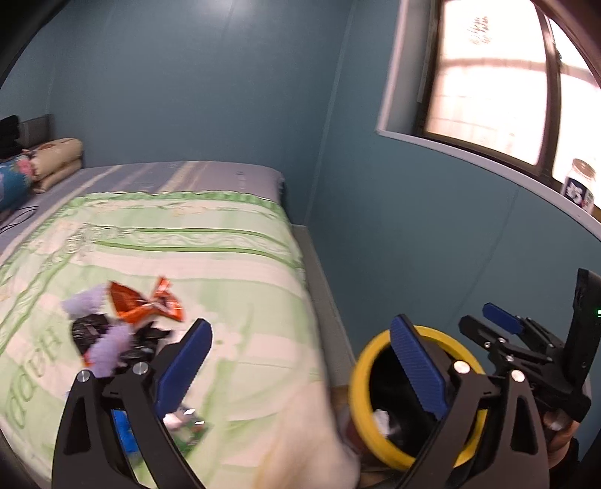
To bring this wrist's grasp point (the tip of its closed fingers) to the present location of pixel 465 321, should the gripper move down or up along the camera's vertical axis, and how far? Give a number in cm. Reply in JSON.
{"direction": "down", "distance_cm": 2.5}

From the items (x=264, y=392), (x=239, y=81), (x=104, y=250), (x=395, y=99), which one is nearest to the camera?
(x=264, y=392)

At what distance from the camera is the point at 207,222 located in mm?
604

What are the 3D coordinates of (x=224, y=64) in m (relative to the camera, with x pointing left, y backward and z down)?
(0.527, -1.123, -1.322)

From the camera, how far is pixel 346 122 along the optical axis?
1.16 metres

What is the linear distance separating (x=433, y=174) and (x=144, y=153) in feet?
6.10

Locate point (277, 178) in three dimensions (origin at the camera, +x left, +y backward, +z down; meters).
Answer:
(0.150, -1.435, -0.497)

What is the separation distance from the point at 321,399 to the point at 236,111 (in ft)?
5.51

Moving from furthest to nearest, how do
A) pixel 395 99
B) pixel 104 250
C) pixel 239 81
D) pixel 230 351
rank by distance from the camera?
pixel 239 81 > pixel 395 99 > pixel 104 250 > pixel 230 351

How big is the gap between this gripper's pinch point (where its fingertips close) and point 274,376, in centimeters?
20.3

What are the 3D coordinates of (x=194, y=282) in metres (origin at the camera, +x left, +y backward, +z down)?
(0.206, -0.413, 0.052)

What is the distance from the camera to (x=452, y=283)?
1.509 ft

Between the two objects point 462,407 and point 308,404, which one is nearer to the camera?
point 462,407

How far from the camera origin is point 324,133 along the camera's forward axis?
1521mm

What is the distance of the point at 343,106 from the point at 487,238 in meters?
1.22

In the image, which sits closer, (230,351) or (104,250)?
(230,351)

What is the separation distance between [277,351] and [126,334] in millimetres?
229

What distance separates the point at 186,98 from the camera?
1208 millimetres

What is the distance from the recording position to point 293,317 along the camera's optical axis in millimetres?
397

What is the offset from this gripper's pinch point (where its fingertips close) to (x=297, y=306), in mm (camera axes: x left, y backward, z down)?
(5, -304, 62)

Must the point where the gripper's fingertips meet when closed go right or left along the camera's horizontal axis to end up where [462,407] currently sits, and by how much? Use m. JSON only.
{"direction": "right", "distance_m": 0.051}

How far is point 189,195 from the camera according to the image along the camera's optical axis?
2.624 ft

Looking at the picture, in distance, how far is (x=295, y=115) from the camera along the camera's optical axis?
1424 millimetres

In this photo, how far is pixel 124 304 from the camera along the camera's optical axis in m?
0.29

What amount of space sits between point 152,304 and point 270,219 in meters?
0.46

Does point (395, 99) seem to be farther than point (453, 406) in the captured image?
Yes

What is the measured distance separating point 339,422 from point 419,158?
69.4 centimetres
